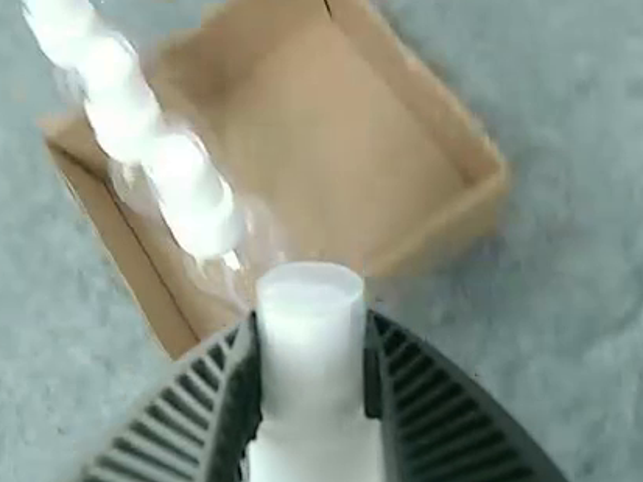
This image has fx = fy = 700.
### Say which is nearer to the lens: the point at [179, 380] or the point at [256, 164].
The point at [179, 380].

### Estimate the distance between the camera and the point at [220, 308]. (in centimetres)
Around 34.5 cm.

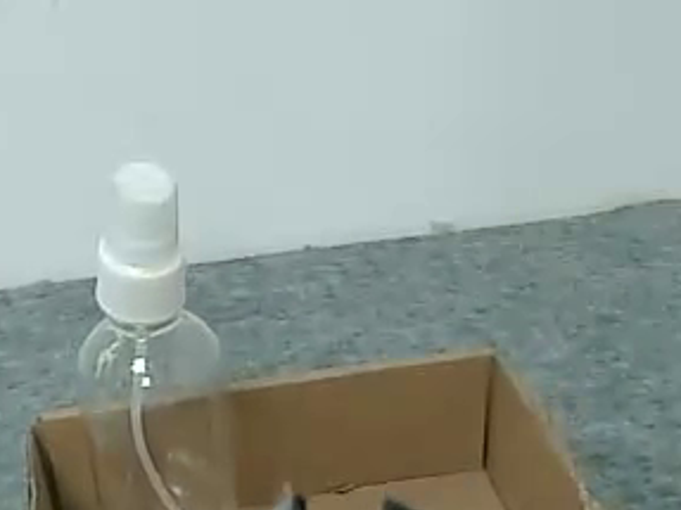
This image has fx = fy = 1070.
### Estimate the distance between the camera and the point at [368, 1]. (in centimetres)
Around 49.9 cm.

